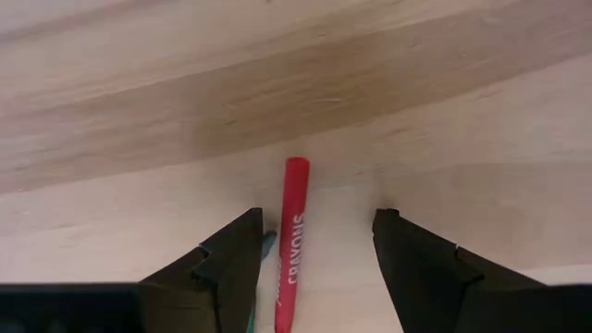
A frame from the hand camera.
### What's the distance to the red crayon seen at <293, 240> from the camera position? Give it in inches.
About 4.3 inches.

### What's the distance to pixel <260, 208> from the camera position? Give it in inches.
About 4.1 inches.

### What's the distance to pixel <573, 127> from the camera position? Give it in inches.
About 3.5 inches.

### What's the distance to pixel <364, 40> from the camera position? Give it in inches.
About 3.3 inches.

